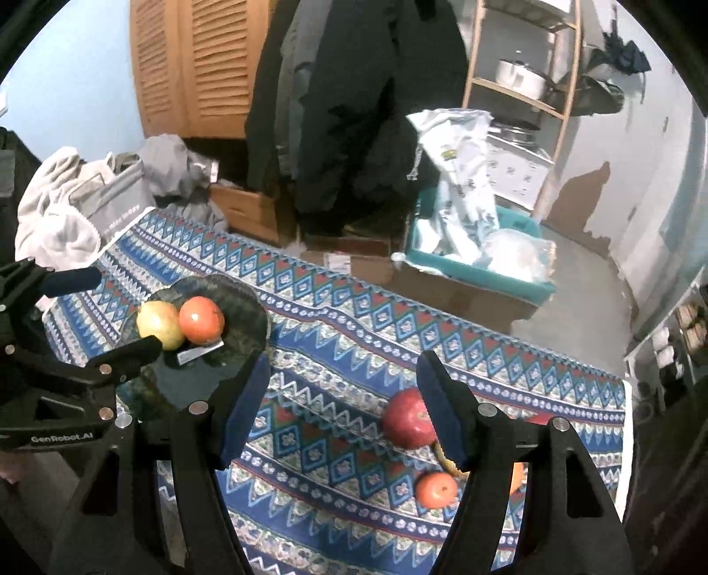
Q1. Does the yellow-green pear located at (159,324) fall at a range of less than 70 cm from the camera?
A1. Yes.

Q2. Please determine whether the spot at pixel (347,300) is closer to the camera than the spot at pixel (432,94).
A2. Yes.

Q3. Which one is less deep in the scene, the dark green plate located at (248,301) or the red apple located at (407,418)? Answer in a sentence.
A3. The red apple is nearer.

Q4. Could you estimate how far the spot at pixel (275,129) is from the camera? Round it. Answer in a sentence.
A4. The spot at pixel (275,129) sits about 58 cm away.

Q5. Relative to the camera, is the spot at pixel (466,91) farther off than the spot at pixel (181,314)?
A5. Yes.

Q6. In this photo, does the spot at pixel (405,497) lie less than 50 cm from the point the shot was taken from?
A6. Yes.

Q7. How far from the camera would you say the spot at pixel (312,487) is? Round it. Tell me briefly.
A7. Looks like 23 cm.

